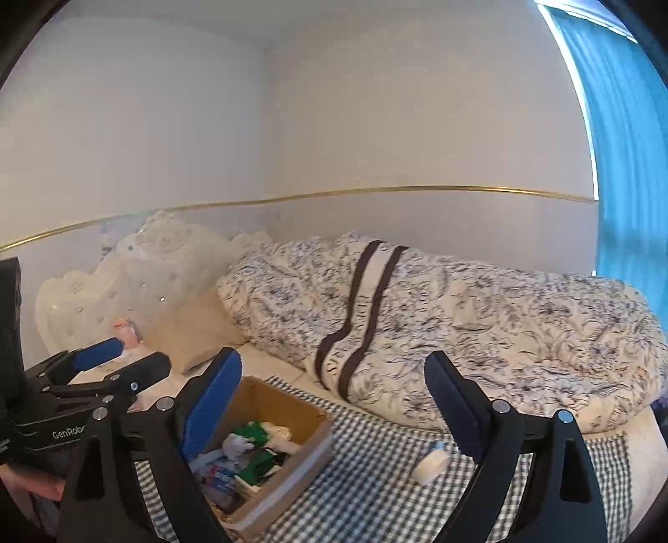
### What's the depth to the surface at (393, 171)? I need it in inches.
48.0 in.

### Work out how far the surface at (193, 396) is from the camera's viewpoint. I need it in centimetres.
8.7 cm.

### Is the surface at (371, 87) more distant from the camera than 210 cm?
Nope.

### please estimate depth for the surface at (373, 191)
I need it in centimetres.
129.8 cm.

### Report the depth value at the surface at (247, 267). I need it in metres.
0.981 m.

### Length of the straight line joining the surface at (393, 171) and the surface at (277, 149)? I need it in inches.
33.9 in.

